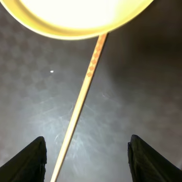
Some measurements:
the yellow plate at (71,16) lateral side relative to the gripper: left
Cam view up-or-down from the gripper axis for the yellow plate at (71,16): up
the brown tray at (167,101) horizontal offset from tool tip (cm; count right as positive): 9
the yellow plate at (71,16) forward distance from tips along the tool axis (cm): 12
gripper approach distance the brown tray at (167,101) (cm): 8
